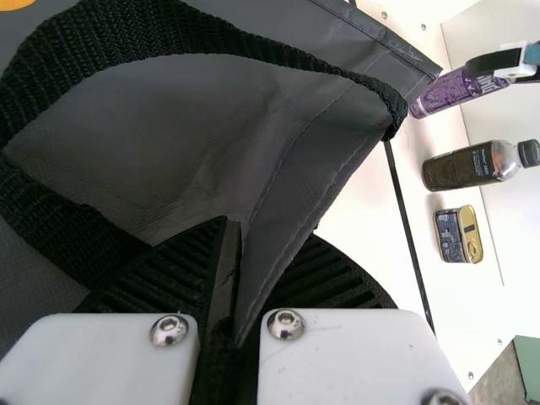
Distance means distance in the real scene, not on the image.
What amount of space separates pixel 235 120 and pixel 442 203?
512 millimetres

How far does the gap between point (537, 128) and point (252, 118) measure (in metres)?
0.647

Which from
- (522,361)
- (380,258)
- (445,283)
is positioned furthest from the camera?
(522,361)

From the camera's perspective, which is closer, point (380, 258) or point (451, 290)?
point (380, 258)

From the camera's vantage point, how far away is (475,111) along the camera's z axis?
0.692 m

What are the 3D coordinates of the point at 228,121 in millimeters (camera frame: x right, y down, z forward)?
(-29, -53, 231)

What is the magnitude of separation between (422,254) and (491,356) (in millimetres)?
282

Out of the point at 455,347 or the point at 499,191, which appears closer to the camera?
the point at 455,347

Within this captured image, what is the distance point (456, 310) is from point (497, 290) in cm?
17.7

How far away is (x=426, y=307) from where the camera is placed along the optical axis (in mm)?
527

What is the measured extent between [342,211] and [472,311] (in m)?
0.379

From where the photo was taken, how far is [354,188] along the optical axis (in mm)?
470

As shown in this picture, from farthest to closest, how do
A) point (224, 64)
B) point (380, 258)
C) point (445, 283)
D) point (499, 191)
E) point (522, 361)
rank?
point (522, 361) → point (499, 191) → point (445, 283) → point (380, 258) → point (224, 64)

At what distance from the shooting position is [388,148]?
0.534 meters

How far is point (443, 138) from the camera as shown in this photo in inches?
25.43

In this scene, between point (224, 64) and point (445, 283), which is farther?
point (445, 283)

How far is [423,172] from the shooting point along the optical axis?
58.2 centimetres

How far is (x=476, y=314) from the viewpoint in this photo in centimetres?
61.8

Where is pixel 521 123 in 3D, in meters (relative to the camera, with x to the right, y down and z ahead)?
(0.487, -0.143, 0.633)

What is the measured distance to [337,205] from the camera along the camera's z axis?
444 millimetres

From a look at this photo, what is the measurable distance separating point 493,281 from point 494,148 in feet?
1.092

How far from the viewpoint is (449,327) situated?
1.829 feet

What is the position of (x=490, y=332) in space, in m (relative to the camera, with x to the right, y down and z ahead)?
(0.433, 0.264, 0.639)
